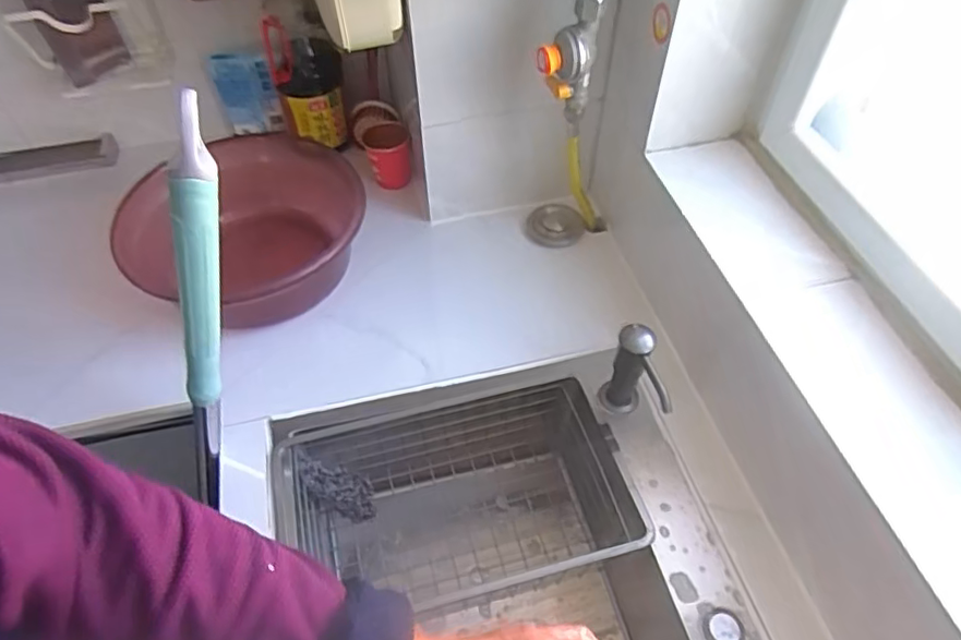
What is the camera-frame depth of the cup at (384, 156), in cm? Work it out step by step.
Edge pixels: (387, 121), (387, 190)
Actual size across the line of sight ~ 10.7 cm
Size in pixels = 190 - 121 = 69 px
Focal length ~ 630 px
Depth = focal length * actual size / size in pixels = 630 * 10.7 / 69 = 97.7 cm
